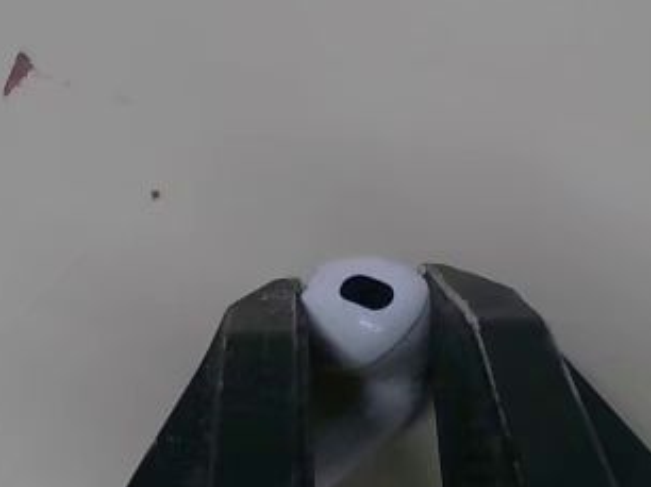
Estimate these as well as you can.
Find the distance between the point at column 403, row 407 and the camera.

95 mm from the camera.

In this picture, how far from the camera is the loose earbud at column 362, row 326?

Its depth is about 89 mm.

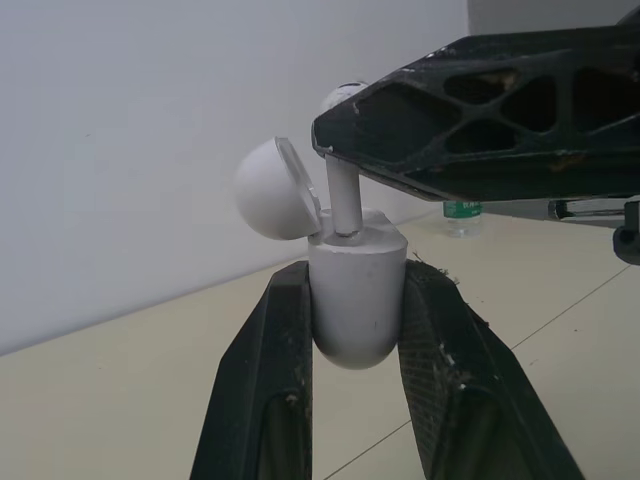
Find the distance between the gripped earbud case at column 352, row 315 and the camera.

80 mm from the camera.

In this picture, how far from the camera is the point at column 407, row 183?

Its depth is about 68 mm.

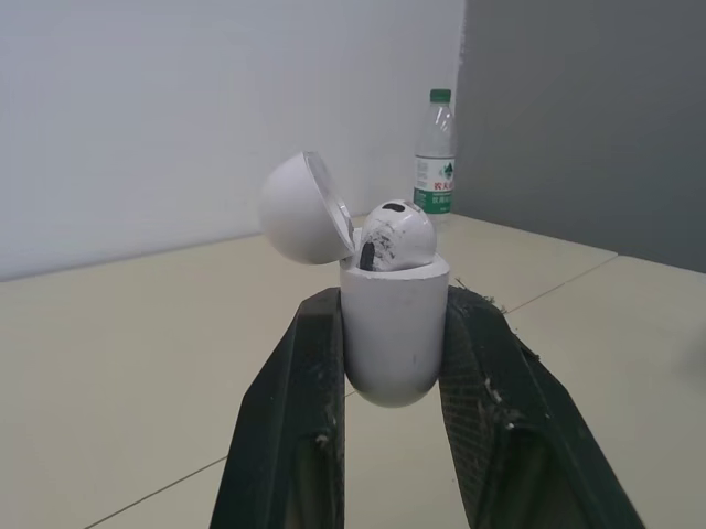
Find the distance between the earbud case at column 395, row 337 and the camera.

78 mm from the camera.

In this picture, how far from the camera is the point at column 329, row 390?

Its depth is about 63 mm.

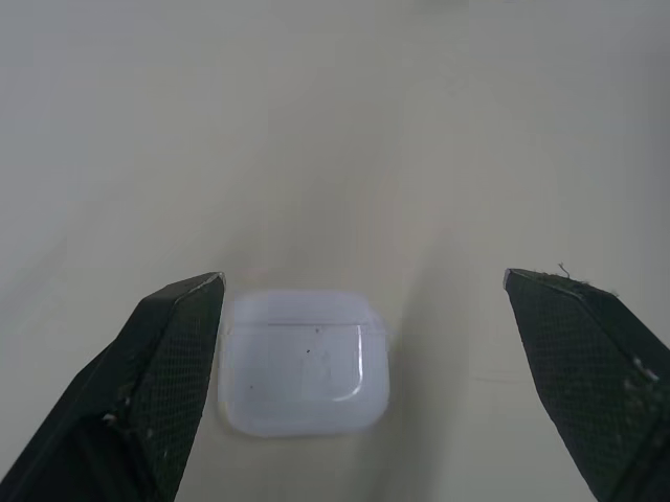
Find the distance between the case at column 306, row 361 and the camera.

139 mm from the camera.

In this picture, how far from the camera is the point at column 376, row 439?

Its depth is about 134 mm.

